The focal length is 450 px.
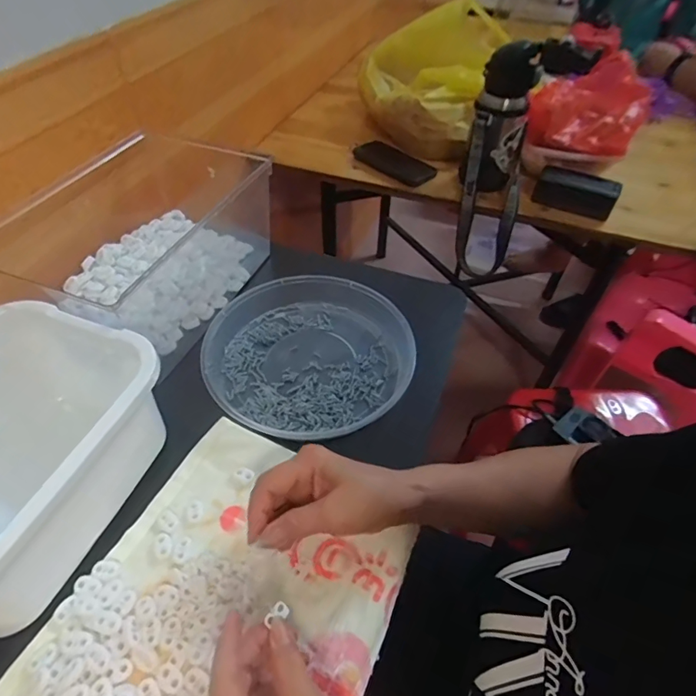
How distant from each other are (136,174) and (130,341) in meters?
0.389

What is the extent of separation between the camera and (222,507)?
426 millimetres

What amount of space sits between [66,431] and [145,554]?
0.189 meters

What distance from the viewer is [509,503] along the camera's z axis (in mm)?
410

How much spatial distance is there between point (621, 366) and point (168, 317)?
1.076m

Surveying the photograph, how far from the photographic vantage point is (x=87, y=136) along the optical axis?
0.574 m

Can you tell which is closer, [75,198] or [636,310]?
[75,198]

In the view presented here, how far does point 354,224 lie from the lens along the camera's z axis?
184.4cm

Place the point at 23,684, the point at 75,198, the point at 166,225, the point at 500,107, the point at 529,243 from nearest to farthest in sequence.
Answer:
the point at 23,684, the point at 75,198, the point at 166,225, the point at 500,107, the point at 529,243

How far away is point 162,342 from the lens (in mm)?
553

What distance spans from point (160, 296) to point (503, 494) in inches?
18.07

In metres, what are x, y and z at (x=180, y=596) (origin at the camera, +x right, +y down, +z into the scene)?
(-0.136, 0.201, 0.369)

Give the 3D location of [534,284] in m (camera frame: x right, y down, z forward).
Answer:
(0.780, -0.264, 1.898)

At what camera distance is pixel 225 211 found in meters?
0.652

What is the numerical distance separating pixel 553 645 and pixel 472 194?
711 mm

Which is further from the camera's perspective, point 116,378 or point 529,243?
point 529,243

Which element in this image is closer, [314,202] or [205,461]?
[205,461]

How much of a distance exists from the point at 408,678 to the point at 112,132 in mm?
830

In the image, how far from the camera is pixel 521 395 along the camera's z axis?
35.73 inches

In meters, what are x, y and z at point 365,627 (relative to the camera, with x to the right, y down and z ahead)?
(0.014, 0.222, 0.362)

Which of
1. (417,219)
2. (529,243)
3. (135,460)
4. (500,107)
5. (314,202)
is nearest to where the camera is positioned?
(135,460)

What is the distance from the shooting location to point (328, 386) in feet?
1.694

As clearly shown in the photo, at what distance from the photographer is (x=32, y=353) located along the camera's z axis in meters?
0.458
